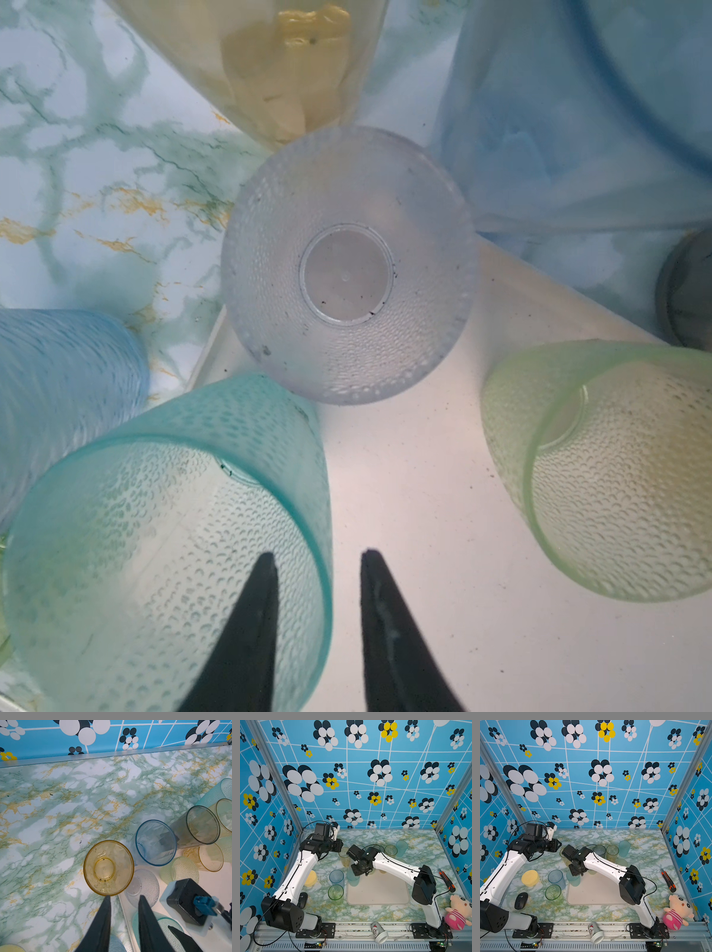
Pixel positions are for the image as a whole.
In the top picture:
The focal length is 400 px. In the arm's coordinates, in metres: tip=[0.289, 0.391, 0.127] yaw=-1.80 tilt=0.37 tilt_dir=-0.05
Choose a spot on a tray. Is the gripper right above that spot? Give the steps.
Tray: at (425, 493)
Where the gripper would land: (311, 573)
Gap right in the picture ≈ 0.049 m
Gap up in the picture ≈ -0.032 m (as if seen from straight overhead; perspective puts the point's pixel above the landing spot)
Picture right, in the arm's axes = (cos(yaw), sin(yaw)) = (cos(-1.80), sin(-1.80)) = (-0.227, -0.974)
Picture up, in the arm's axes = (-sin(yaw), cos(yaw)) = (0.974, -0.227)
Move = gap right × picture right + gap up × picture up = 0.049 × (-0.227, -0.974) + (-0.032) × (0.974, -0.227) = (-0.042, -0.040) m
Target = tip + move = (0.289, 0.391) + (-0.042, -0.040) = (0.247, 0.351) m
Length of the move = √((-0.042)² + (-0.040)²) = 0.058 m
Lined up (within 0.02 m)? 0.058 ≥ 0.02, so no
